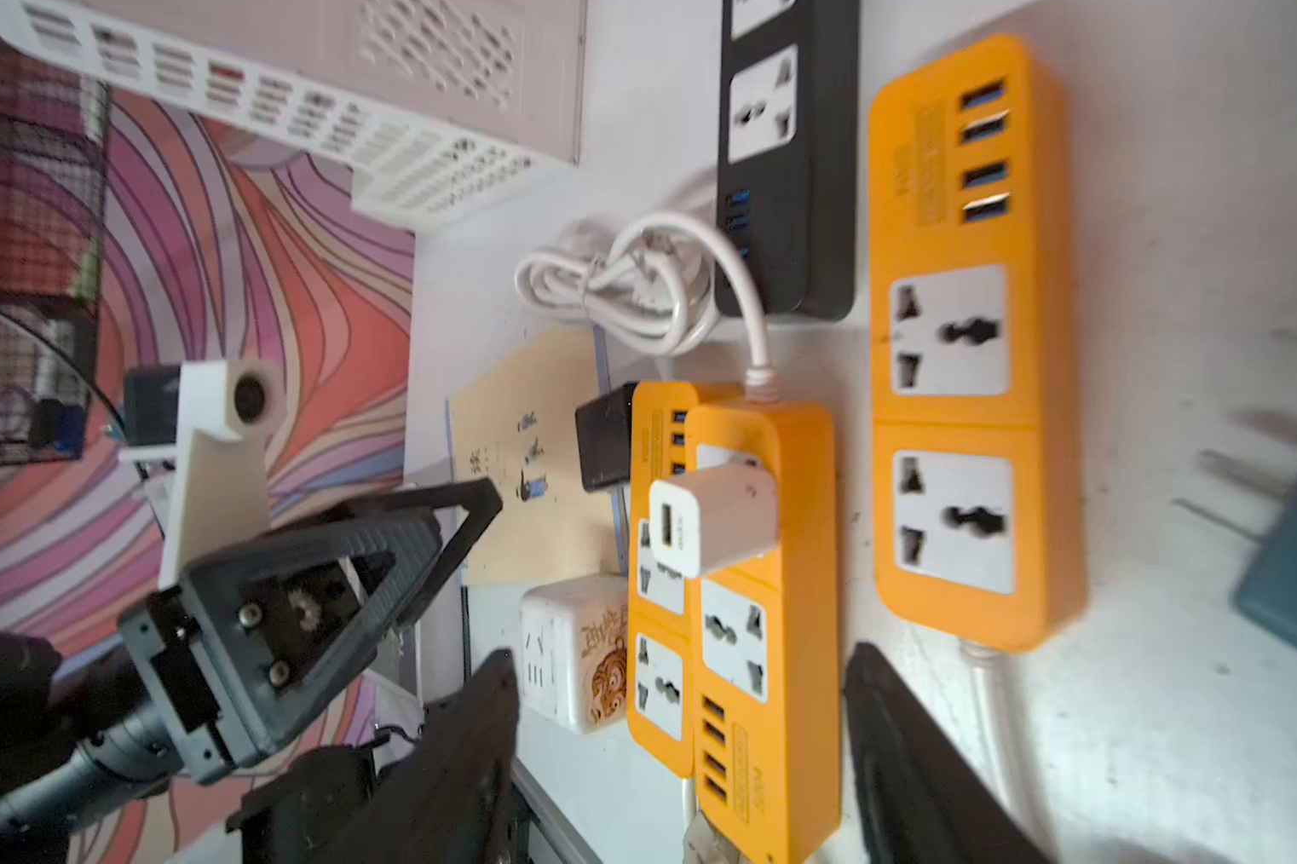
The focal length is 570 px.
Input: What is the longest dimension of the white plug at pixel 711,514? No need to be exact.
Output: Around 45 mm long.
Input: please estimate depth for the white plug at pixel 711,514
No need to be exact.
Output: It's 182 mm away.
